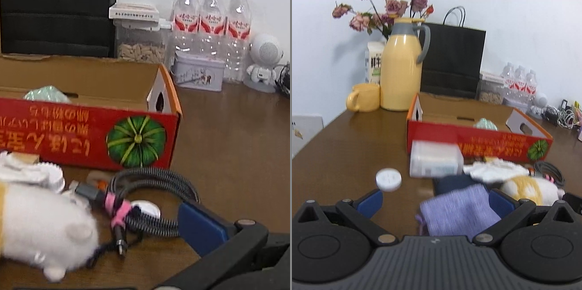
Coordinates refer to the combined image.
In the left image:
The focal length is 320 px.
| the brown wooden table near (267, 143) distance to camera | 17.8in. |
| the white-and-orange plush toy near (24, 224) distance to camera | 7.5in. |
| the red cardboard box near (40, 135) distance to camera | 12.3in. |
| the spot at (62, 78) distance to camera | 20.3in. |
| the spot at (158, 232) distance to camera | 9.5in. |
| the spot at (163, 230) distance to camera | 9.6in. |
